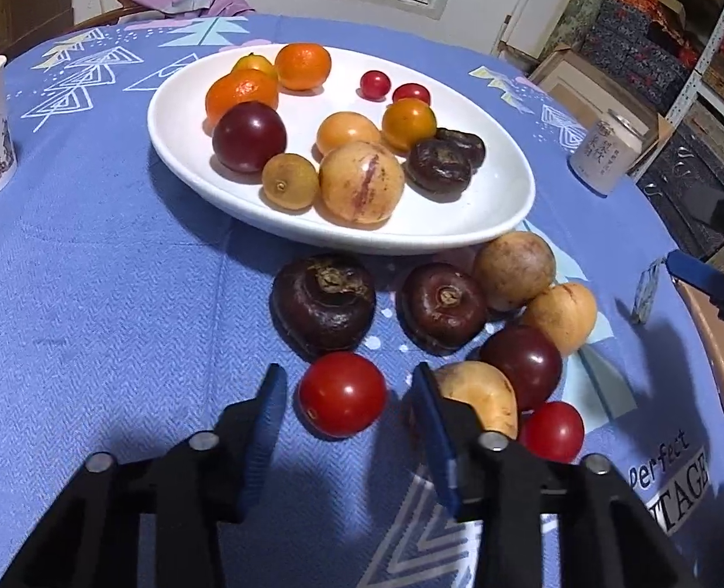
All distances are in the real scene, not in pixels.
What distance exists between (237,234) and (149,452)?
0.111 meters

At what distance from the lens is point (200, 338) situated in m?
0.137

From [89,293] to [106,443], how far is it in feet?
0.229

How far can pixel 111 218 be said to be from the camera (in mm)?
154

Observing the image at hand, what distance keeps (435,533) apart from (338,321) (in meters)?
0.094

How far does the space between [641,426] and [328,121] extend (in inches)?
10.90

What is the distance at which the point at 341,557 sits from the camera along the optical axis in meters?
0.103

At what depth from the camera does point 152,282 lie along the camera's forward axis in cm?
14.3

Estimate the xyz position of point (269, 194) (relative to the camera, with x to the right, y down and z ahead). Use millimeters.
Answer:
(-44, -48, 165)

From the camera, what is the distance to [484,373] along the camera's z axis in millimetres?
124

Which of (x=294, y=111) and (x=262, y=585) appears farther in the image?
(x=294, y=111)

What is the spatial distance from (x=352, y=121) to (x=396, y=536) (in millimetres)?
209

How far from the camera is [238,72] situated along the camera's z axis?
0.595 feet

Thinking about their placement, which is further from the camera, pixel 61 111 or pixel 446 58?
pixel 446 58

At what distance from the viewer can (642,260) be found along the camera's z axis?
0.945 feet

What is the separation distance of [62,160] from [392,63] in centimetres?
29.2

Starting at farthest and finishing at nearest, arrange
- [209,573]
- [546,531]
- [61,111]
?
1. [61,111]
2. [546,531]
3. [209,573]

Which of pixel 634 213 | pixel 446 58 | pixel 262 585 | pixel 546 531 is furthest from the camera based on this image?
pixel 446 58

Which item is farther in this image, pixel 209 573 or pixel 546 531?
pixel 546 531

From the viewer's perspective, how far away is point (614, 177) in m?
0.319

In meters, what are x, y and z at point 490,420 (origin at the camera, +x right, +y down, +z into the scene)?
(0.046, 0.045, 0.117)

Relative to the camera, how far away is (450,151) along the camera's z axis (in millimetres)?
211

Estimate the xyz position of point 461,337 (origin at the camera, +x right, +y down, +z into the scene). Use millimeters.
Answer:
(44, 19, 153)
